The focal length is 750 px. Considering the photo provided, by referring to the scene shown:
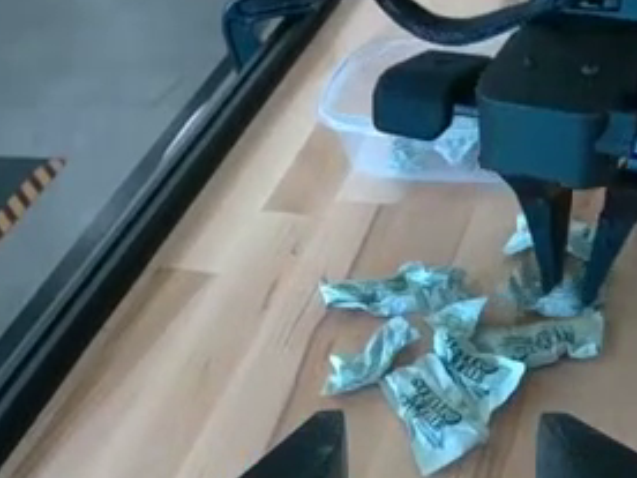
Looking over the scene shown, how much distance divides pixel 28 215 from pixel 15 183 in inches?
5.80

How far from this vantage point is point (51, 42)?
2.97 metres

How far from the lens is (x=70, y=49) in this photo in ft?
9.44

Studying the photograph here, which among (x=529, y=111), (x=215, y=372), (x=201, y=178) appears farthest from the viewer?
(x=201, y=178)

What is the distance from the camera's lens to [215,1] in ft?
9.38

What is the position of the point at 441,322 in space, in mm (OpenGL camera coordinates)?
(58, -39, -345)

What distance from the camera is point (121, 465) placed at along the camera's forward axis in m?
0.35

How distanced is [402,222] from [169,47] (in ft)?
7.97

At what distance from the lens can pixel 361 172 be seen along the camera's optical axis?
463 millimetres

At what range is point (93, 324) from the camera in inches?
16.67

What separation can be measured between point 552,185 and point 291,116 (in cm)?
24.9

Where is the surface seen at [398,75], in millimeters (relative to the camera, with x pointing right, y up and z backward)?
(35, 70, -329)

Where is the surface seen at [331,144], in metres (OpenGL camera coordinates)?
(0.009, 0.060, -0.495)

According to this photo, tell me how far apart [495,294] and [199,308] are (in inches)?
6.35

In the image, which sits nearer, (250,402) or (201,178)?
(250,402)

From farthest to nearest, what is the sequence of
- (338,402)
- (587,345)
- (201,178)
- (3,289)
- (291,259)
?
1. (3,289)
2. (201,178)
3. (291,259)
4. (338,402)
5. (587,345)

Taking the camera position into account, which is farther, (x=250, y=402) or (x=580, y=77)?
(x=250, y=402)

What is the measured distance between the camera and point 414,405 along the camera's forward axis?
0.32 meters

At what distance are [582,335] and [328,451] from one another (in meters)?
0.26

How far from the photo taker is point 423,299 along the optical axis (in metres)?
0.36

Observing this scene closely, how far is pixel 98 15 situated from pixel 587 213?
2951 millimetres

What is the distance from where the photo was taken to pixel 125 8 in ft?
9.92

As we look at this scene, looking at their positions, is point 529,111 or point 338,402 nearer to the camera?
point 529,111
